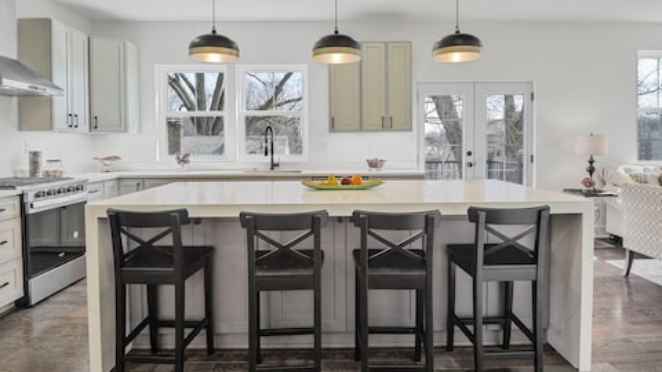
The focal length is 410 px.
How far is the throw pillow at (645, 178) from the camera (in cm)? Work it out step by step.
Edges: (629, 176), (658, 180)
Actual span ~ 29.8 cm
Span in the image = sqrt((658 - 629)**2 + (180 - 176)**2) = 29 px
Depth = focal length * actual span / span in the image = 410 * 29.8 / 29 = 421.3 cm
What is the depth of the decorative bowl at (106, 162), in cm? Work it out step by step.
Edges: (93, 160), (121, 157)
Actual span ~ 34.8 cm
Span in the image = sqrt((121 - 93)**2 + (160 - 157)**2) = 28 px
Depth = focal length * actual span / span in the image = 410 * 34.8 / 28 = 509.6 cm
